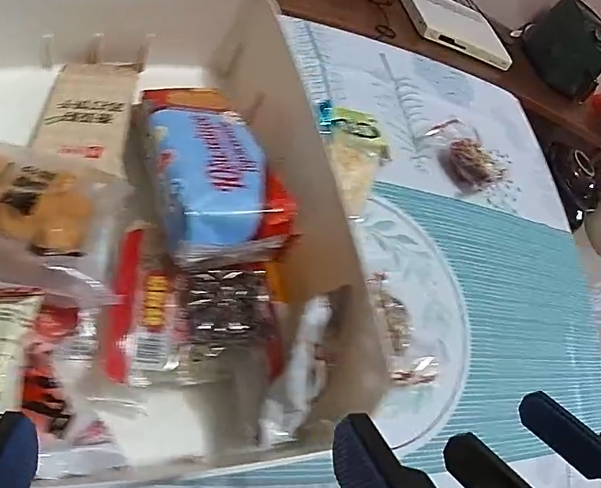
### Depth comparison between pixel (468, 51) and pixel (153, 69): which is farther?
Comparing pixel (468, 51) with pixel (153, 69), the object at greater depth is pixel (468, 51).

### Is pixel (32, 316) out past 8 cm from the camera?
Yep

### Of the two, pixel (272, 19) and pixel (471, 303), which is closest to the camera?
Of pixel (272, 19) and pixel (471, 303), nearest the camera position is pixel (272, 19).

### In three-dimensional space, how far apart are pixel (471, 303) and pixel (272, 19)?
The distance from pixel (471, 303) to pixel (272, 19) is 26.5 cm.

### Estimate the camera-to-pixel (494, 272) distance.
Measured from the camera, pixel (494, 272) is 41.6 cm away.

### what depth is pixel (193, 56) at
From the viewpoint of this photo, pixel (193, 56) is 37.0 cm away.

